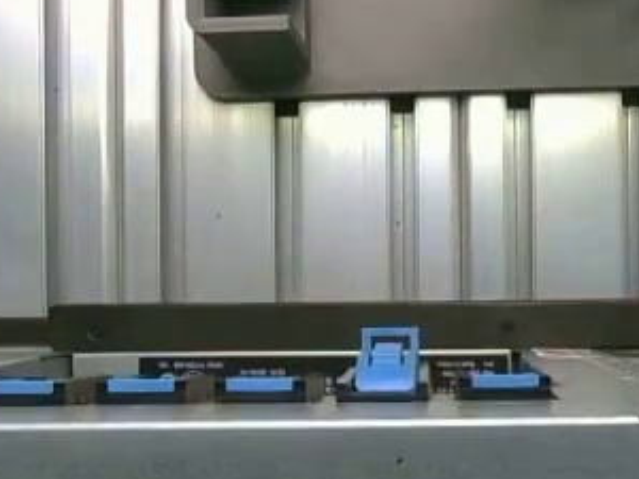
Estimate how far the surface at x=512, y=7 lies from the surface at x=608, y=245 in the physical scene. Roughly is fine.
Answer: 87 millimeters
Compute the depth of the surface at x=124, y=54 in camera coordinates. Roughly is fine.
Answer: 309 millimeters
If you stretched a string from the surface at x=124, y=54 straight to the surface at x=71, y=241, how long would it be? Roughly is fine.
Answer: 68 millimeters
How far does the surface at x=512, y=7 lie from the point of view of this shot? Roughly is fine.
Answer: 284 millimeters
